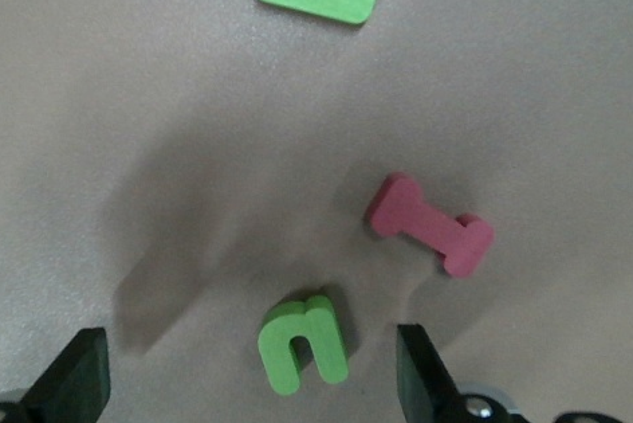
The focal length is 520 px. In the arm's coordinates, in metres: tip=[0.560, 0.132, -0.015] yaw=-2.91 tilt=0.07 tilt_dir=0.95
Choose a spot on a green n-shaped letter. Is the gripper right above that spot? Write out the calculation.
Green n-shaped letter: pixel (327, 339)
Going straight down, the gripper lands at: (252, 336)
Gap right in the image ≈ 0.023 m
Gap up in the image ≈ 0.008 m
Image right, in the arm's axes = (cos(yaw), sin(yaw)) = (cos(-2.91), sin(-2.91)) = (-0.973, -0.230)
Image up, in the arm's axes = (-sin(yaw), cos(yaw)) = (0.230, -0.973)
Move = gap right · image right + gap up · image up = 0.023 · (-0.973, -0.230) + 0.008 · (0.230, -0.973) = (-0.021, -0.013) m
Goal = tip + move = (0.560, 0.132) + (-0.021, -0.013) = (0.539, 0.119) m
Distance to move = √((-0.021)² + (-0.013)²) = 0.025 m
Lined up (within 0.02 m)? 0.025 ≥ 0.02, so no
